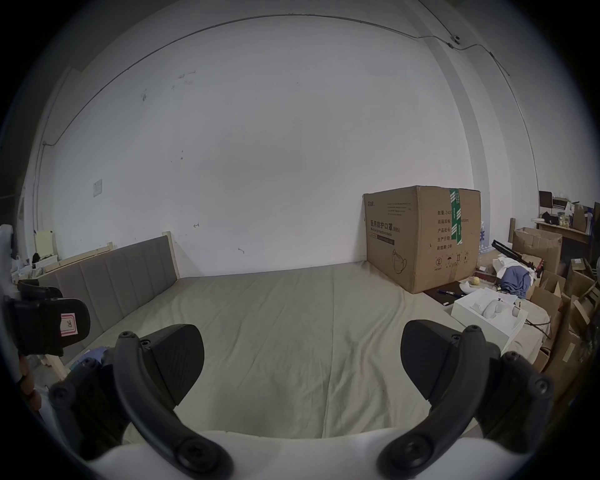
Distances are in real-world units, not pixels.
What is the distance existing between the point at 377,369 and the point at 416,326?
0.431 meters

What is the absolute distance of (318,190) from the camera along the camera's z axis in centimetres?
120.5

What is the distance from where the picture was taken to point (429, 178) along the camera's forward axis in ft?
3.935

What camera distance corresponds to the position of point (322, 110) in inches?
43.10

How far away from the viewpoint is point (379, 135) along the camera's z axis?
3.733 ft

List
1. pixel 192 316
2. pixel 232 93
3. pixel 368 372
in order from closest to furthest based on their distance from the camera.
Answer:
1. pixel 368 372
2. pixel 192 316
3. pixel 232 93

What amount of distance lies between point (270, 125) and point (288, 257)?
0.974 metres

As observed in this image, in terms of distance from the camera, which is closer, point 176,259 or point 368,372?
point 368,372

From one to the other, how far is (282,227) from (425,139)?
4.785 feet

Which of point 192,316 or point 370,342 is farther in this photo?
point 192,316

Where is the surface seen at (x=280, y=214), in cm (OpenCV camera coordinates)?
(-13.1, -18.1, 121.8)

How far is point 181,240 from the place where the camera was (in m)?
1.203

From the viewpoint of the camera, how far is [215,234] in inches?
47.77

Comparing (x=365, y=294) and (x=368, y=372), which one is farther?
(x=365, y=294)

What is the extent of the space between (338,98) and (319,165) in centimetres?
61.0

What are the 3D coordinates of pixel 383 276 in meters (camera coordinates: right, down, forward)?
(0.489, 0.211, 0.948)

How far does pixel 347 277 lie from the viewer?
101.1 centimetres

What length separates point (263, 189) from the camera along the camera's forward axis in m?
1.182

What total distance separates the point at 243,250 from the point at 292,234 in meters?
0.372

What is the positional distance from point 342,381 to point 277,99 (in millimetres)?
1605

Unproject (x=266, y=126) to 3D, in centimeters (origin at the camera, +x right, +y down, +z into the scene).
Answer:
(-24.0, -82.1, 110.1)

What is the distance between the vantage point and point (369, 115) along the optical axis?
3.621 feet

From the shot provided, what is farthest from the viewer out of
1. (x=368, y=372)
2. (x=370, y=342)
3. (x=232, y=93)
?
(x=232, y=93)
